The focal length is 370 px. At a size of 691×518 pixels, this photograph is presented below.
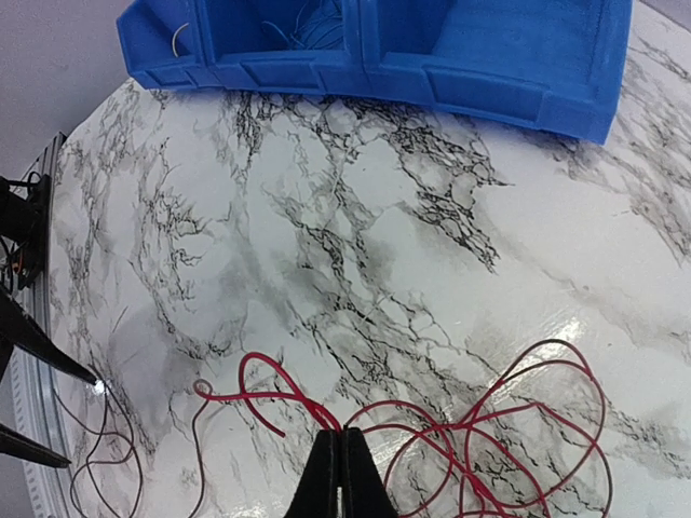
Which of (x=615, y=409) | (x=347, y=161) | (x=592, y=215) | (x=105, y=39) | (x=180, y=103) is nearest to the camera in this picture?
(x=615, y=409)

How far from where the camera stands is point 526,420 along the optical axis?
16.0 centimetres

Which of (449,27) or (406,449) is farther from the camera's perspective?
(449,27)

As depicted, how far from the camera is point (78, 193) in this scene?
400 millimetres

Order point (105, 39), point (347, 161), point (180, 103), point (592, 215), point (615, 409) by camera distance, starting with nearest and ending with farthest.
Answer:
point (615, 409) → point (592, 215) → point (347, 161) → point (180, 103) → point (105, 39)

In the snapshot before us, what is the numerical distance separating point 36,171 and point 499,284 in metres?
0.744

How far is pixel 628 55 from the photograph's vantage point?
0.680ft

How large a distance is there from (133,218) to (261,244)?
0.165 m

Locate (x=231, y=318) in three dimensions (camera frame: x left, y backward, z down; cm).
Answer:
(7.1, -24.3, 4.2)

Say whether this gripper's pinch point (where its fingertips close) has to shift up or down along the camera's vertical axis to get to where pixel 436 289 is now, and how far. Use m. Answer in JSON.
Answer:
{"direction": "up", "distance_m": 0.033}

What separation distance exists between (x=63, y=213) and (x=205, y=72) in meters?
0.288

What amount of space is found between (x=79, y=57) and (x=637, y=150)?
2.413ft

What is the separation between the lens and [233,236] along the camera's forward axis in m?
0.268

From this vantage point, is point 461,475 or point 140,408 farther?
point 140,408

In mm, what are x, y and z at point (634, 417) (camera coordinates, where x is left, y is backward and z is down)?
(-154, -137, 83)

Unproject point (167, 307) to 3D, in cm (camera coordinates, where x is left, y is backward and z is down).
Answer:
(13.1, -26.7, 3.9)

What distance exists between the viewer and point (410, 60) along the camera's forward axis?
7.86 inches

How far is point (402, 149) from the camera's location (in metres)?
0.245

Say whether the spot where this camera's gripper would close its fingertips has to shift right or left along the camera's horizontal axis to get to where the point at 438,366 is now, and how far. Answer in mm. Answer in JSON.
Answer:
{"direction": "right", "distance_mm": 53}

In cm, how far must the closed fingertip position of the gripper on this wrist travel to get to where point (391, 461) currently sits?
10.3

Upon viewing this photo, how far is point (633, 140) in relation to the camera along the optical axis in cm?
18.7

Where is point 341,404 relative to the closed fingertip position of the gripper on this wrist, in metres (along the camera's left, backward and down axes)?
(-0.002, -0.103, 0.030)

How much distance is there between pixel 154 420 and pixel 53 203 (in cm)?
38.8

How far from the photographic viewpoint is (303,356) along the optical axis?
0.215 metres

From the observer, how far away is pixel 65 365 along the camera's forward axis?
138mm

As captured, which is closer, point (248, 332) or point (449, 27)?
point (248, 332)

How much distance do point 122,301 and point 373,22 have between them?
0.293 m
